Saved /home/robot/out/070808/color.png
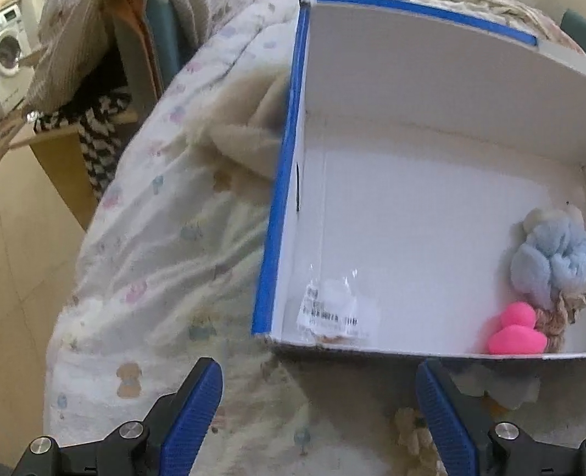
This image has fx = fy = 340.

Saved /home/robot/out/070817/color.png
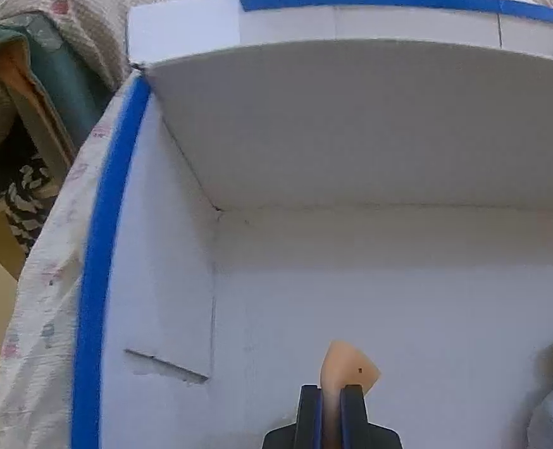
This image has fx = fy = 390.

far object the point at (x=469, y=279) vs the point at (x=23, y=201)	the point at (x=23, y=201)
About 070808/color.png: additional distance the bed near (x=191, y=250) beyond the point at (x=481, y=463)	8.7 inches
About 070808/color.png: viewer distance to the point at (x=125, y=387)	7.8 inches
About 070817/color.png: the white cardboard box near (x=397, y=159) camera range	7.8 inches
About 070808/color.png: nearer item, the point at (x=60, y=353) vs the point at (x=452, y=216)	the point at (x=60, y=353)
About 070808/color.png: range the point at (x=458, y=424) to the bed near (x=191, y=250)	9.7 inches
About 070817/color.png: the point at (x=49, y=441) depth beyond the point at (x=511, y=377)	1.1 inches
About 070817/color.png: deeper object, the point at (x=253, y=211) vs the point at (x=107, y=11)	the point at (x=107, y=11)
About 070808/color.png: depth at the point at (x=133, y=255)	10.4 inches
